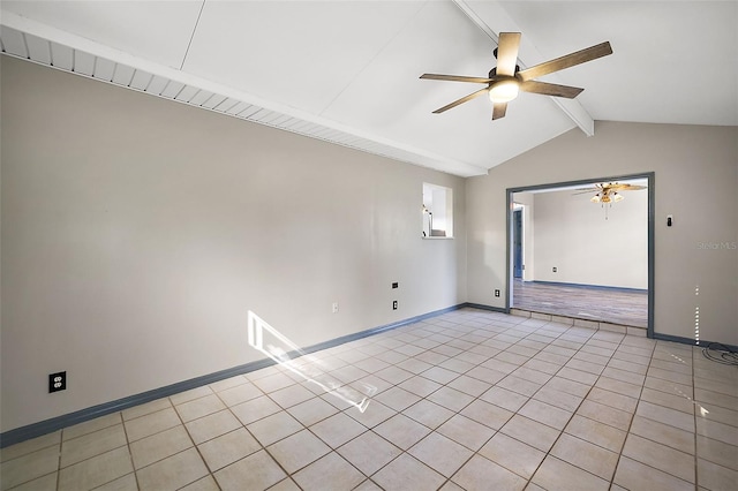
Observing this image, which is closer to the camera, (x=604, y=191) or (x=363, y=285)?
(x=363, y=285)

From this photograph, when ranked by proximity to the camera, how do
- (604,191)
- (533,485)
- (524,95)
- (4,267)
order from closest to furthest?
(533,485) → (4,267) → (524,95) → (604,191)

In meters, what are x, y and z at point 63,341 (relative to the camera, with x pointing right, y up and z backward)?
(-2.12, -0.67, -2.16)

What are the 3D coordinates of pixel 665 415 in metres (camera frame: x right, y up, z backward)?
(2.19, -1.25, -2.29)

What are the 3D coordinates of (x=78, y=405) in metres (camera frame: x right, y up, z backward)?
(-2.07, -1.14, -2.22)

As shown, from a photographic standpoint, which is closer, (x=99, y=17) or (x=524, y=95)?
(x=99, y=17)

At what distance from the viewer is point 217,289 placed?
284 cm

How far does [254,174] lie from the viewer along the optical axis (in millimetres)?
3072

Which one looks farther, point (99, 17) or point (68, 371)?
point (68, 371)

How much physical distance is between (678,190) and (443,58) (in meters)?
3.50

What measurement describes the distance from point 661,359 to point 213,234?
4783 millimetres

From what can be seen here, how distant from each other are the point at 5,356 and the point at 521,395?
12.0 ft

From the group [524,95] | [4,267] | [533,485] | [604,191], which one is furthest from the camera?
[604,191]

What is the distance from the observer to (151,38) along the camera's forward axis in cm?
201

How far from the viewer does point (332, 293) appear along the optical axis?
3.76 m

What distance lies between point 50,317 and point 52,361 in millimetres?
302

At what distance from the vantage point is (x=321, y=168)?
11.8 feet

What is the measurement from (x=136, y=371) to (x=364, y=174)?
122 inches

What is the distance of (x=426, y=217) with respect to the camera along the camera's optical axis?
26.2 feet

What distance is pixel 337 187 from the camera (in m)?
3.78

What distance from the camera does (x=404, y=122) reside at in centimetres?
353

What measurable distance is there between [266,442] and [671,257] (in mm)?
4950

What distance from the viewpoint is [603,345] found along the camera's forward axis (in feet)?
12.5
